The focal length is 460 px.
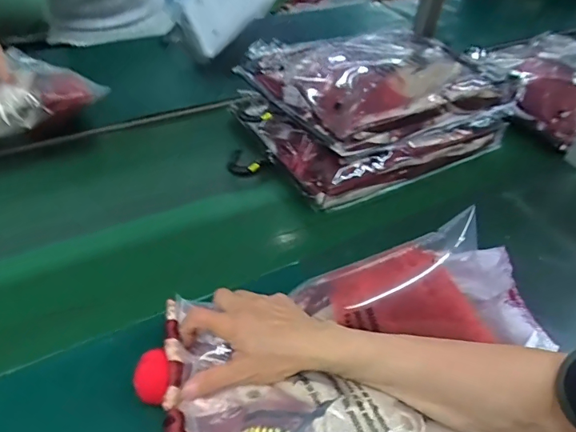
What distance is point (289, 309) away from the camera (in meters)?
0.481

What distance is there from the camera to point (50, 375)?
0.480 meters

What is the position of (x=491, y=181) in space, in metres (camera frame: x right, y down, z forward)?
(0.337, -0.058, 0.755)

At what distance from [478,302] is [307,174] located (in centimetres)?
32.0

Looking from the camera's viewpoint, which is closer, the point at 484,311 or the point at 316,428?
the point at 316,428

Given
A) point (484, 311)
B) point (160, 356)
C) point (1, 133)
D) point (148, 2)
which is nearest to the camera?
point (160, 356)

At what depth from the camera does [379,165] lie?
70.0 centimetres

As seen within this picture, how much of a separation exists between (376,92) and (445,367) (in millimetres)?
424

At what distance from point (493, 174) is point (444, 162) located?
8.5 centimetres

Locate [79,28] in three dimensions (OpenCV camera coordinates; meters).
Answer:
(-0.514, -0.462, 1.125)

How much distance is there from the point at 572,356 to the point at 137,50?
107.5 centimetres

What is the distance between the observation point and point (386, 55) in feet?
2.541

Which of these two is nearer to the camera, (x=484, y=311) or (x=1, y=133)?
(x=484, y=311)

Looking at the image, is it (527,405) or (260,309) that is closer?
(527,405)

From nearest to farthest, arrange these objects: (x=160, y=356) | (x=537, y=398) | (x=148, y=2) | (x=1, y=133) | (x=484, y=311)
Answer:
(x=537, y=398)
(x=160, y=356)
(x=484, y=311)
(x=1, y=133)
(x=148, y=2)

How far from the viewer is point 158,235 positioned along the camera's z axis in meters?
0.649

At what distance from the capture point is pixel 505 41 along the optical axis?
108.7 cm

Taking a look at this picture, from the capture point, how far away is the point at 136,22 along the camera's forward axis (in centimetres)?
117.5

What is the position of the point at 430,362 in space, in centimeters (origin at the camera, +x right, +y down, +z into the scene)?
(13.4, 13.8, 42.9)

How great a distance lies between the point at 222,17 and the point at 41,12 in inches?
16.88

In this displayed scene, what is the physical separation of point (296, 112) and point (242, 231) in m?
0.206

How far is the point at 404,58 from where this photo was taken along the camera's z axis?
0.761m

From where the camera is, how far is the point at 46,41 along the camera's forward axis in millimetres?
1143
